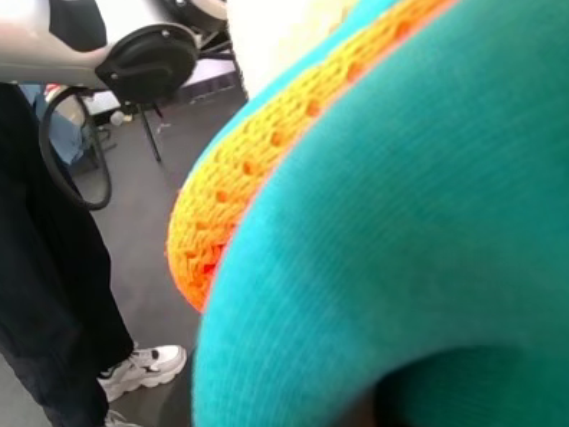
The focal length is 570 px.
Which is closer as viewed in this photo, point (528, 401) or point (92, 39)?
point (528, 401)

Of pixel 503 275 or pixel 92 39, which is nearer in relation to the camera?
pixel 503 275

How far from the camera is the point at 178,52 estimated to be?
351mm

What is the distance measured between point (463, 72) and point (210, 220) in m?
0.032

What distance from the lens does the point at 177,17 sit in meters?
0.342

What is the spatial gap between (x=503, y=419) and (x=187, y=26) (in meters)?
0.331

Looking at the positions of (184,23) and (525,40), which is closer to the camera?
(525,40)

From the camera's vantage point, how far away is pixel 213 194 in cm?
6.5

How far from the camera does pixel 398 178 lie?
4.7 cm

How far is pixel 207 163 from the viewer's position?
2.70 inches

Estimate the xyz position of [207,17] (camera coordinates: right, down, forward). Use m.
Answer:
(-0.047, -0.119, 0.344)

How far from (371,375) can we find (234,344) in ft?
0.044

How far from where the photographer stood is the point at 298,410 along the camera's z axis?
1.96 inches

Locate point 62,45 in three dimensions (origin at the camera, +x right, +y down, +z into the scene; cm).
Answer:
(-12.9, -9.8, 32.2)

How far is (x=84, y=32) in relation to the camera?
0.327m

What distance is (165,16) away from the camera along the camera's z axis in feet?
1.113

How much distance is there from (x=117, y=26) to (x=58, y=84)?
0.174 ft

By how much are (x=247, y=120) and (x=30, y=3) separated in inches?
11.87

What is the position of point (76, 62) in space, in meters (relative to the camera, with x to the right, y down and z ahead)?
(-0.124, -0.090, 0.332)

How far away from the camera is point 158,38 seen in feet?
1.114
